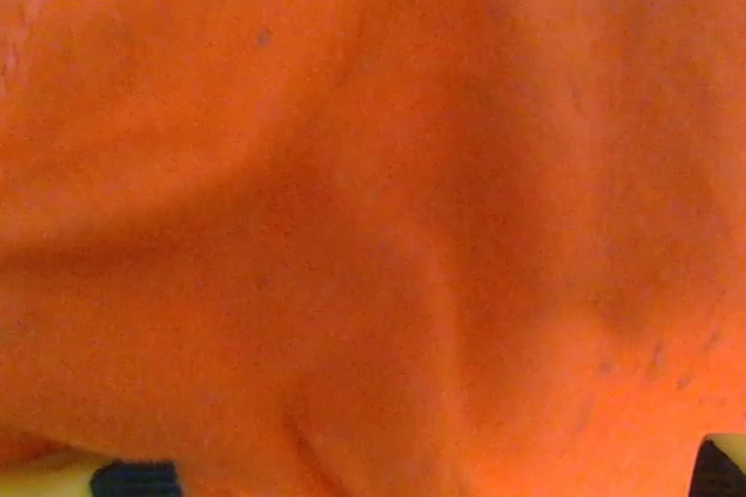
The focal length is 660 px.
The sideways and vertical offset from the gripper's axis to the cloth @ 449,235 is 0.004 m right and 0.025 m up.
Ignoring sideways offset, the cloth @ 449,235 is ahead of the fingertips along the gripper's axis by 0.023 m.
